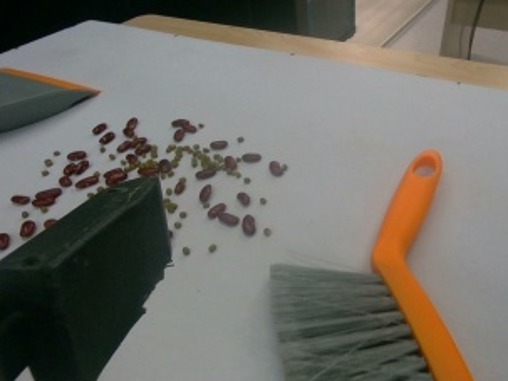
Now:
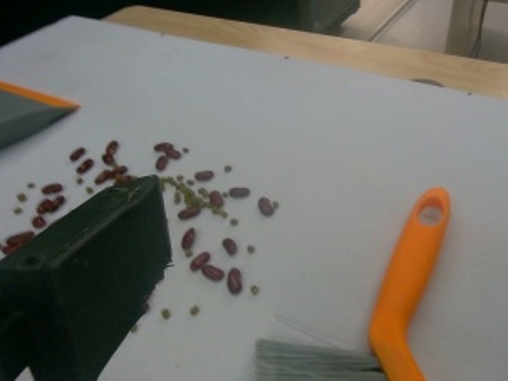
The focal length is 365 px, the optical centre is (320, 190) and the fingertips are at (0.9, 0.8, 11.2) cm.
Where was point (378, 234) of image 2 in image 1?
[377, 188]
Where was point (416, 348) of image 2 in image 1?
[415, 269]
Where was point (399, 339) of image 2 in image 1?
[399, 260]
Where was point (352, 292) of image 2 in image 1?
[356, 232]
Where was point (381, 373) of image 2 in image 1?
[383, 285]
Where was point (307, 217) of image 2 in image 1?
[314, 176]
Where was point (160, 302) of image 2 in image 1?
[180, 243]
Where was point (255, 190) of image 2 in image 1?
[266, 155]
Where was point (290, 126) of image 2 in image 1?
[297, 107]
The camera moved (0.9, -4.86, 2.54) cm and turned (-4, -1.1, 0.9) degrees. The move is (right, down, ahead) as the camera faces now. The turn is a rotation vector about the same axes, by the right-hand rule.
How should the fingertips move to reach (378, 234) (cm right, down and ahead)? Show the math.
Match in image 1: (377, 188)
Lens distortion: small
Corrected for the turn = (377, 188) rotated by (4, 1.1, -0.9) degrees = (384, 161)
Parallax in y = 161 - 234 = -73 px
Pixels from centre = 161 - 190 = -29 px
Depth = (focal length * move down - pixels from centre * move ahead) / parallax = (365 * (-4.86) - (-29) * 2.54) / (-73) = (-1773.9 - (-73.66)) / (-73) = -1700.24 / (-73) = 23.3 cm
Right of the camera = (x - centre x) * depth / focal length = (378 - 320) * 23.3 / 365 = 3.7 cm
Down from the camera = (y - centre y) * depth / focal length = (234 - 190) * 23.3 / 365 = 2.8 cm
Offset = (right, down, depth) - fingertips = (3.7, 2.8, 23.3) - (0.9, 0.8, 11.2) = (2.8, 2.0, 12.1) cm
Would closing now pinch that exact spot? no
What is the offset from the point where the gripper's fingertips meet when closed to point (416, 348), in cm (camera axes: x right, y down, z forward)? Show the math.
Match in image 1: (415, 269)
Lens distortion: small
Corrected for the turn = (415, 269) rotated by (4, 1.1, -0.9) degrees = (422, 241)
Parallax in y = 241 - 348 = -107 px
Pixels from centre = 241 - 190 = 51 px
Depth = (focal length * move down - pixels from centre * move ahead) / parallax = (365 * (-4.86) - 51 * 2.54) / (-107) = (-1773.9 - 129.54) / (-107) = -1903.44 / (-107) = 17.8 cm
Right of the camera = (x - centre x) * depth / focal length = (416 - 320) * 17.8 / 365 = 4.7 cm
Down from the camera = (y - centre y) * depth / focal length = (348 - 190) * 17.8 / 365 = 7.7 cm
Offset = (right, down, depth) - fingertips = (4.7, 7.7, 17.8) - (0.9, 0.8, 11.2) = (3.8, 6.9, 6.6) cm
Would closing now pinch that exact spot? no
